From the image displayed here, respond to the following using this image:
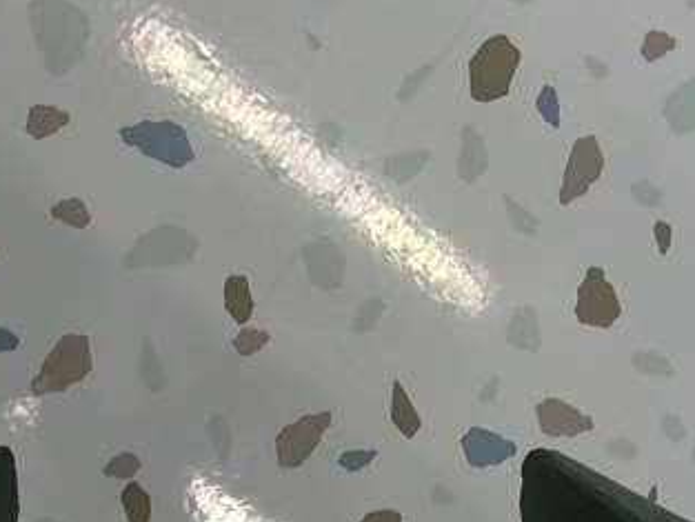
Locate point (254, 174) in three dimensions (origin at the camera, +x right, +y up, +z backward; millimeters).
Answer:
(-26, 23, -245)

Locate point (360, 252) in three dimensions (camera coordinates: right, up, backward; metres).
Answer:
(0.003, 0.002, -0.255)

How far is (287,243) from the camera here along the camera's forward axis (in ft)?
0.817

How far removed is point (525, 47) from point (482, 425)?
11.2cm

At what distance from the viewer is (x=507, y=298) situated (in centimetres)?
26.9

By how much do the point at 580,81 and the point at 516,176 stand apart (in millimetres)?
33

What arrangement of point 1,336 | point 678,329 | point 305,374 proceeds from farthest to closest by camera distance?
point 678,329 → point 305,374 → point 1,336

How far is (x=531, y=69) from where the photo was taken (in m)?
0.263

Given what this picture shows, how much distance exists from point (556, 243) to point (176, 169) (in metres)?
0.115

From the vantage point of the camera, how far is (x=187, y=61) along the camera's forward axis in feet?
0.776

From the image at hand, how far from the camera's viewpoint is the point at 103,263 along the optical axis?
0.772ft

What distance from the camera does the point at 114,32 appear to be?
0.231 meters

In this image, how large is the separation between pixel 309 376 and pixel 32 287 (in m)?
0.082

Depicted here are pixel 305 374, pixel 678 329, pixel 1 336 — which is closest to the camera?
pixel 1 336

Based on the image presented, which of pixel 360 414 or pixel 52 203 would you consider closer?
pixel 52 203

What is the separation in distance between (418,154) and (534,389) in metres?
0.082

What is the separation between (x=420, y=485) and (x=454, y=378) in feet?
0.114

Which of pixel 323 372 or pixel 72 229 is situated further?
pixel 323 372

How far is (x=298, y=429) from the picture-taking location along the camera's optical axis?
25.5cm

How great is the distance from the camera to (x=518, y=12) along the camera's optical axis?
0.260 m

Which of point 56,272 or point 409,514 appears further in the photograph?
point 409,514

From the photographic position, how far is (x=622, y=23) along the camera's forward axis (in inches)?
10.61

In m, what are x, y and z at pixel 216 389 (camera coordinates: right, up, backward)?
(-0.038, -0.037, -0.247)
